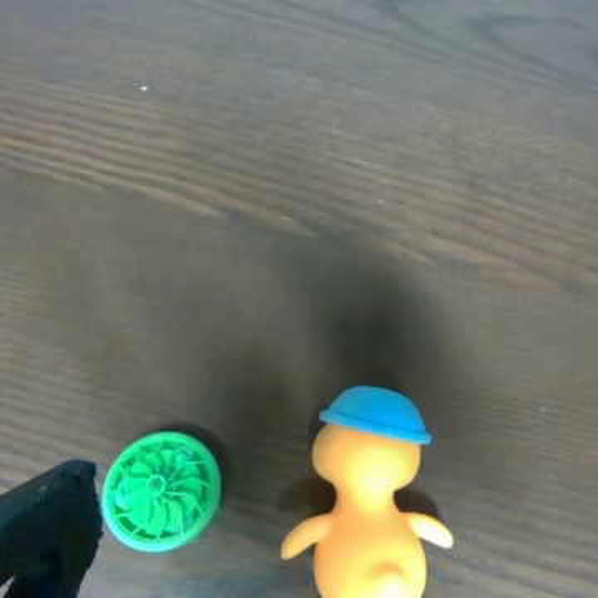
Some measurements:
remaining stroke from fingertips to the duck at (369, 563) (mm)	79
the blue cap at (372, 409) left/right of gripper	right
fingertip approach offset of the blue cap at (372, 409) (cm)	13
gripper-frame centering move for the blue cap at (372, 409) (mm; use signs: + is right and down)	[12, 83]
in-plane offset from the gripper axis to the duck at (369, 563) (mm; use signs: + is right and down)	[9, 121]
